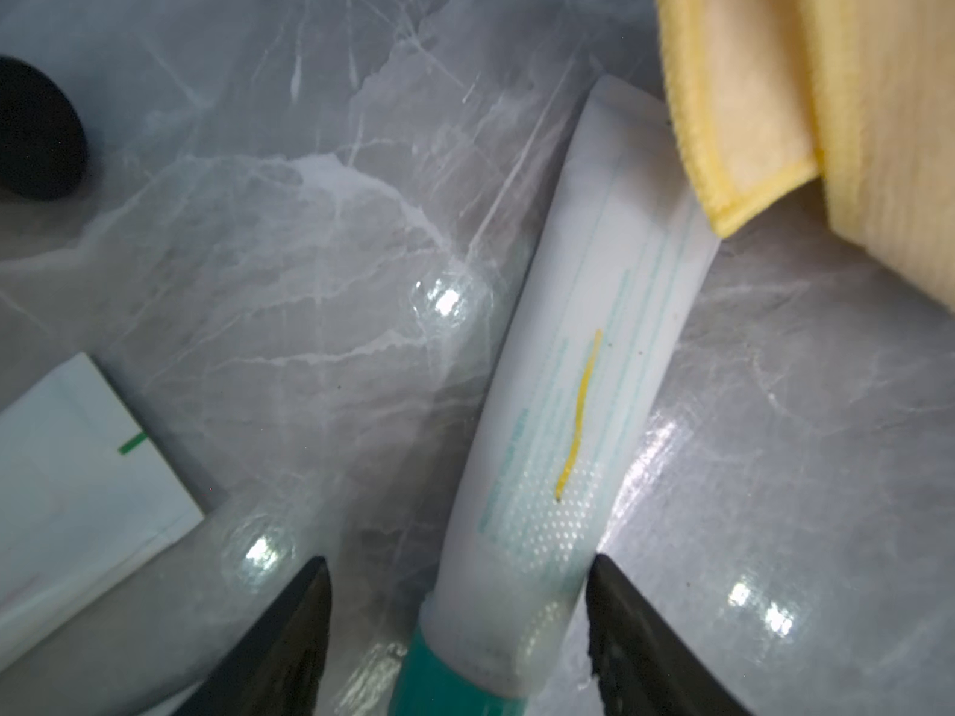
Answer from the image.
(1) To reach the yellow cloth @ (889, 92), how far do I go left or right, up or down, forward or back? Answer in a sentence.
Solution: Shift 7.6 cm to the right, 9.4 cm up and 2.1 cm forward.
(2) Say whether the arm needs to shift left or right to align with the white tube @ (628, 245). Tell me briefly.
Solution: Right, judging by the image.
(3) How far forward along the tool axis does the white tube @ (628, 245) sit relative to the gripper's fingertips? Tell me briefly.
Solution: About 3.2 cm.
